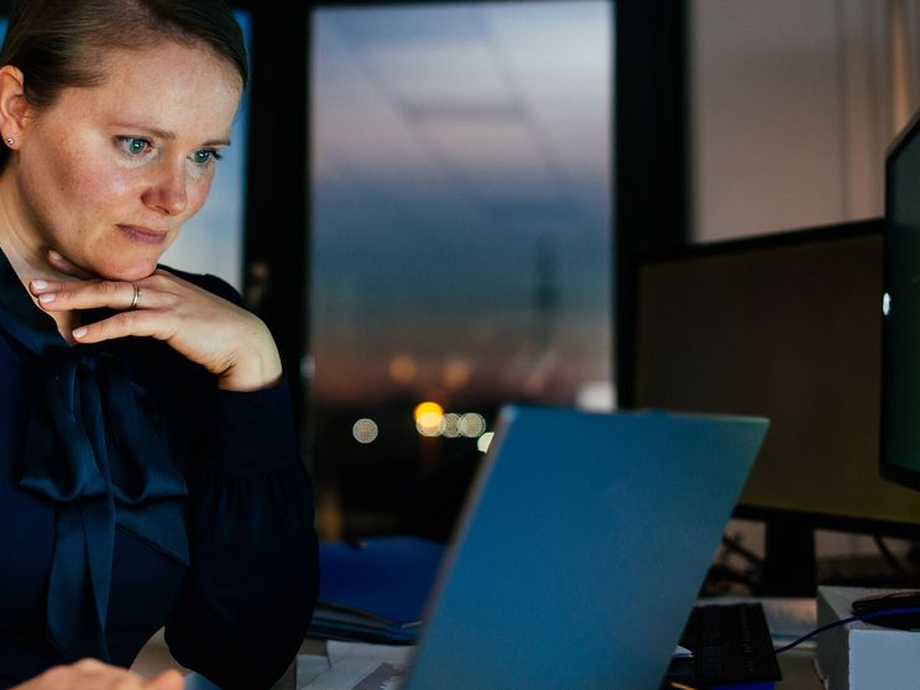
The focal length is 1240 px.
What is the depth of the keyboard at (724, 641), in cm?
102.7
